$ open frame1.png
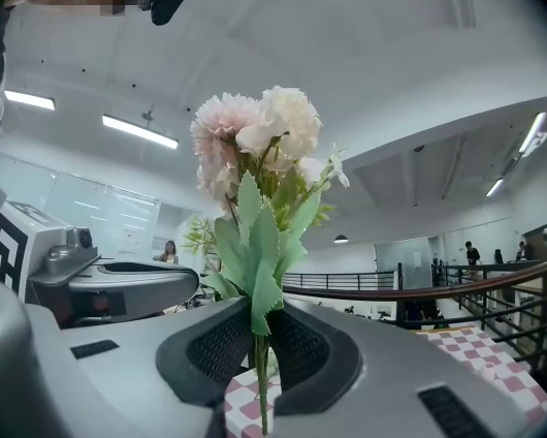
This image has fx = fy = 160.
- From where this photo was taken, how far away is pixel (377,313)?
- 523 centimetres
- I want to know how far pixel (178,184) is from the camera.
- 333 centimetres
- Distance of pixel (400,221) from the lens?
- 519 centimetres
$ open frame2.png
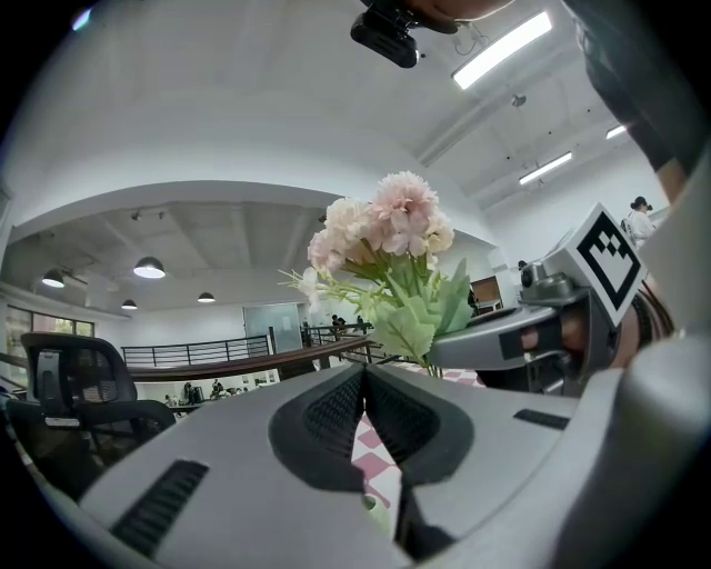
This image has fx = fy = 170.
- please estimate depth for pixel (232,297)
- 519 centimetres
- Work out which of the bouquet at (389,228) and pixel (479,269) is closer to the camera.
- The bouquet at (389,228)
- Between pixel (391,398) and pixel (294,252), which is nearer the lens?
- Pixel (391,398)
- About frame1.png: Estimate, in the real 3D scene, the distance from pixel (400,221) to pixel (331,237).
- 298 centimetres
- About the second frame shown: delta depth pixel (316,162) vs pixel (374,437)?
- 100 centimetres
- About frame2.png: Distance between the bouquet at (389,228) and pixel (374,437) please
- 62 centimetres
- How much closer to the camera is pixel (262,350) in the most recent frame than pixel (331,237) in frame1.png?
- 143 centimetres
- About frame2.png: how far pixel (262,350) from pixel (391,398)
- 704 centimetres
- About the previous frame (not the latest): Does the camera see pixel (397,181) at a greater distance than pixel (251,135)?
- Yep
